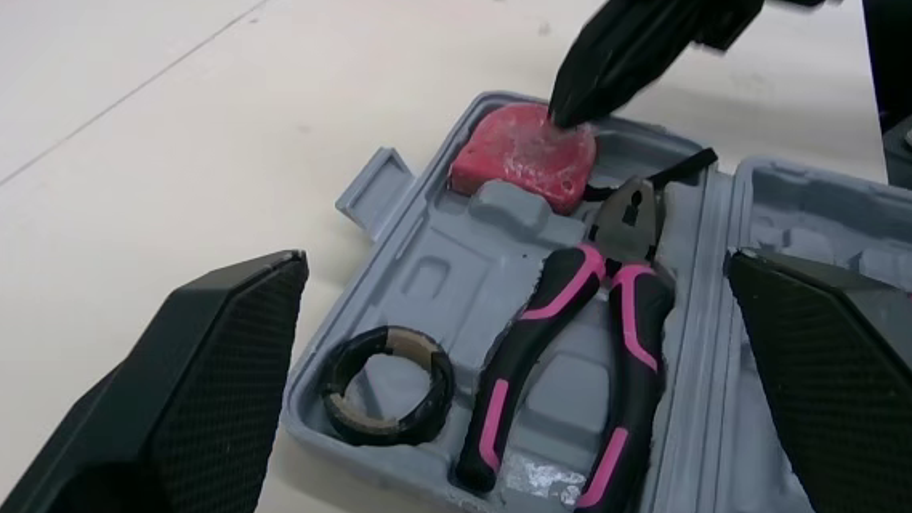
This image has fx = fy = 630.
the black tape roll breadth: 42 mm.
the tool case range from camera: 250 mm.
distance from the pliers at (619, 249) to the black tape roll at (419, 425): 107 mm.
